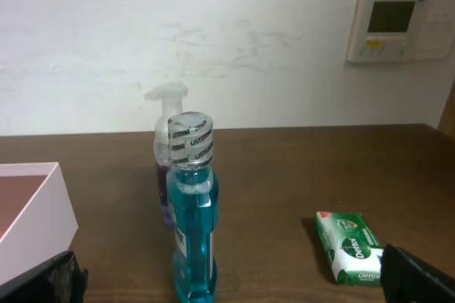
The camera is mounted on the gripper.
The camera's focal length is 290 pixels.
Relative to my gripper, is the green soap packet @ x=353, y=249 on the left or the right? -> Right.
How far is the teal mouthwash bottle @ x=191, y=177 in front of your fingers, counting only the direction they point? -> 4.3 inches.
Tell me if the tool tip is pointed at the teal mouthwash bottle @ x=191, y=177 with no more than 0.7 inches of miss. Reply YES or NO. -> NO.
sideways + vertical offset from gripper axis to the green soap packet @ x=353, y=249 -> 5.3 inches to the right and 5.1 inches down.
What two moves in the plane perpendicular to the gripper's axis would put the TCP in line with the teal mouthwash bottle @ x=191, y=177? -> 0.8 inches to the left and 1.0 inches down.
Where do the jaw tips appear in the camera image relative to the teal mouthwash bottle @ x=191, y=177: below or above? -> Below.
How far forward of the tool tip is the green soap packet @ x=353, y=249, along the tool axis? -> 6.1 inches.
